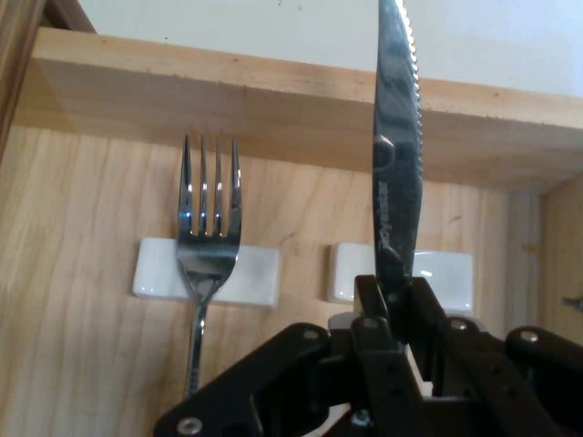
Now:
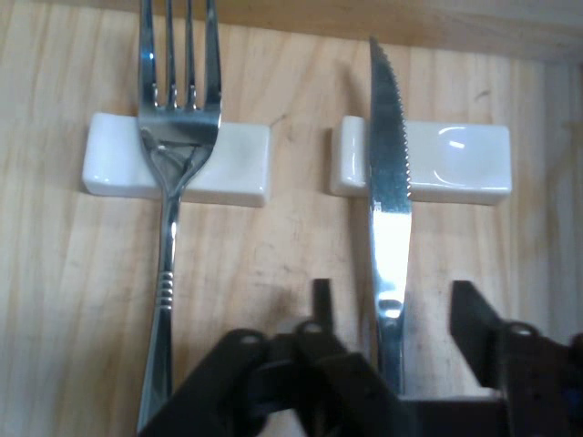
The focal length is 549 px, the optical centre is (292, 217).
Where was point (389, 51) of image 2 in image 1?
hidden
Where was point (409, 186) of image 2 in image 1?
hidden
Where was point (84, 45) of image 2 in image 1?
[135, 173]
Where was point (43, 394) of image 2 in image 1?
out of view
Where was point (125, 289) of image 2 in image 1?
[161, 376]
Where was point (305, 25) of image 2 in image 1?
[311, 160]
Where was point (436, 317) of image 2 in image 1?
hidden
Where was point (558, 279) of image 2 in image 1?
hidden
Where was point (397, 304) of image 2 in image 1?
hidden
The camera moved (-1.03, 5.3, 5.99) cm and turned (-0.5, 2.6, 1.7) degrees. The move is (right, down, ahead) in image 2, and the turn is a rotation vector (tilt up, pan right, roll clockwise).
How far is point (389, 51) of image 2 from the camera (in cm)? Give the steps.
Match in image 1: hidden, so can't triangulate
Depth by eye ~ 26.1 cm
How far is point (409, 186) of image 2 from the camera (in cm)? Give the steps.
Match in image 1: hidden, so can't triangulate
Depth by eye ~ 22.7 cm
